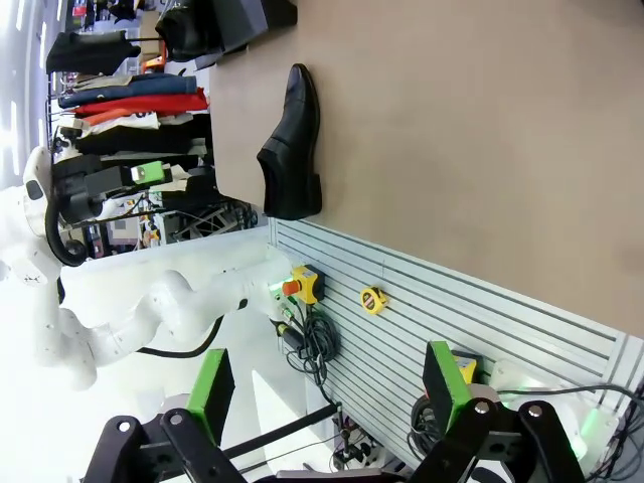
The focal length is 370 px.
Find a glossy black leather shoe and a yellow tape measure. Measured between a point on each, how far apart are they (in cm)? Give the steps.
Glossy black leather shoe: pixel (294, 191), depth ≈ 59.9 cm
Yellow tape measure: pixel (372, 297), depth ≈ 77.2 cm
Gap across the image ≈ 25.2 cm
Depth gap = 77.2 − 59.9 = 17.3 cm
Straight-line distance = √(gap across the image² + depth gap²) = √(25.2² + 17.3²) = 30.6 cm
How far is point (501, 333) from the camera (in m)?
0.54
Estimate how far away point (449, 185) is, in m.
0.41
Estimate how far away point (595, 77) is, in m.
0.24
